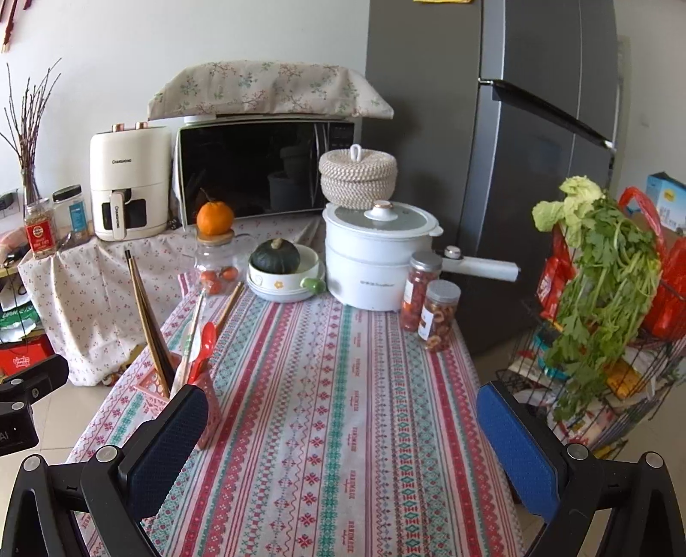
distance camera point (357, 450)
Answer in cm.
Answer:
About 37.6 cm
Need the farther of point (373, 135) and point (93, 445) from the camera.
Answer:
Point (373, 135)
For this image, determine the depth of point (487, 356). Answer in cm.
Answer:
About 96.4 cm
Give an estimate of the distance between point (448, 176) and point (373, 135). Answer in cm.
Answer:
About 34.3 cm
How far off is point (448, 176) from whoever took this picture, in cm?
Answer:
About 75.2 cm
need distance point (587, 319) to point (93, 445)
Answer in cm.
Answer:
About 65.5 cm
